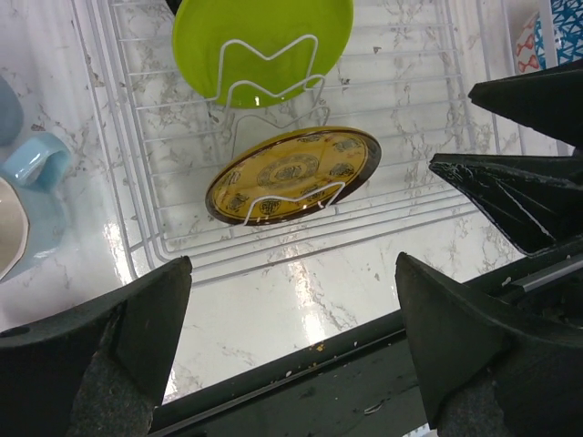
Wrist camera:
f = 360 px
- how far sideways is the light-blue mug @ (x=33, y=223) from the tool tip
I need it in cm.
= left by 16.3
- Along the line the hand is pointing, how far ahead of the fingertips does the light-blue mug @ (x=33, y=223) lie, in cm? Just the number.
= 5.9
